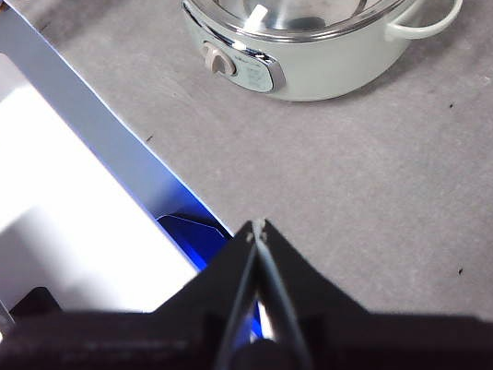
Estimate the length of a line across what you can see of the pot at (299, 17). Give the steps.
Physical span ~ 23.1 cm
Edges: (185, 15), (456, 15)
Span in pixels = 456 - 185 = 271 px
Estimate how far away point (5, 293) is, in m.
0.45
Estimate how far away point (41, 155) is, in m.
0.49
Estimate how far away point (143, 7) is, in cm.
52.7
